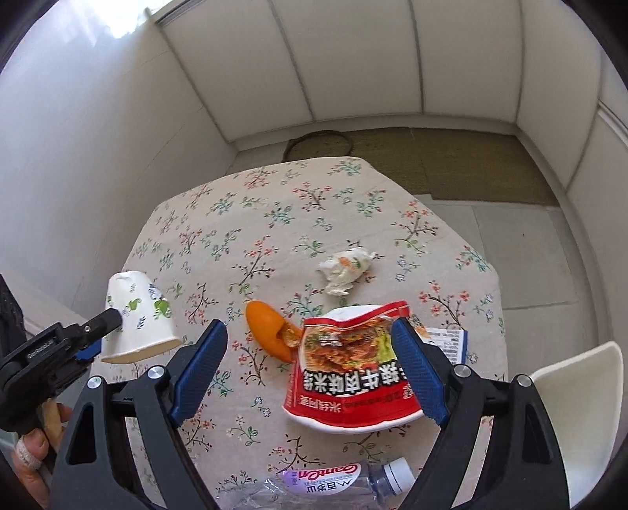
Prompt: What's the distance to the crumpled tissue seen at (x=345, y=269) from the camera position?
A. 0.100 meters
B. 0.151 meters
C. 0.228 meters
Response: C

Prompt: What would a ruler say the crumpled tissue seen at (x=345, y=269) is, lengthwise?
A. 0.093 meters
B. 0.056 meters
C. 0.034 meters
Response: B

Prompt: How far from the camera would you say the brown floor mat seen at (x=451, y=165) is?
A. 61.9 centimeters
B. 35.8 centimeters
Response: A

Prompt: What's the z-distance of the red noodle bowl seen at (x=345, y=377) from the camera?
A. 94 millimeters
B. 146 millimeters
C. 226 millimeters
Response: B

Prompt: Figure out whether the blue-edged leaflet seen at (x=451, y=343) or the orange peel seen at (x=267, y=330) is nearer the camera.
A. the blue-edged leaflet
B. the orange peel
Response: A

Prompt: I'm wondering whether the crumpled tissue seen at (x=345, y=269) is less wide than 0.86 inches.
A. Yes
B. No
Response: B

